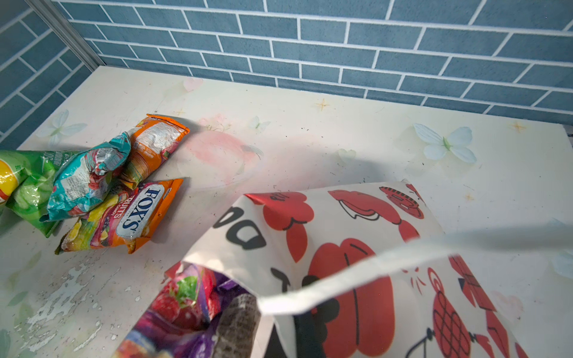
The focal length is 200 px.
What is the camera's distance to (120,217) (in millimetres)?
305

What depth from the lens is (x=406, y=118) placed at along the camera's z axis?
1.363 feet

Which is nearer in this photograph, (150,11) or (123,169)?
(123,169)

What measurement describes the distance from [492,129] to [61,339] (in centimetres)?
78.4

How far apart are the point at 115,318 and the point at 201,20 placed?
0.53m

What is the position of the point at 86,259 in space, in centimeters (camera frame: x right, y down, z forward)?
(-33.6, 11.0, 33.0)

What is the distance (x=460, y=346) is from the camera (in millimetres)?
120

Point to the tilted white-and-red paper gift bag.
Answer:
(357, 248)

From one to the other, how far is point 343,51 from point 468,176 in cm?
31.4

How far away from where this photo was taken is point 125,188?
0.35 meters

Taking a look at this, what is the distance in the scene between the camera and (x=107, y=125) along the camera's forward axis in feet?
1.53

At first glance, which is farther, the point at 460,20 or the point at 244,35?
the point at 244,35

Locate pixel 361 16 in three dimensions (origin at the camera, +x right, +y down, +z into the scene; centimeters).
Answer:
(12.0, -27.5, 34.5)

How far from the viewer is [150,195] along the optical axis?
333 mm

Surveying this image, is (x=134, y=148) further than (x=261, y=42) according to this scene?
No

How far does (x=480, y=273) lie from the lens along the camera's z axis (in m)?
0.28

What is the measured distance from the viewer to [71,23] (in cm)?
52.5

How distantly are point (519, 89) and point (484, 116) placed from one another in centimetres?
6.0
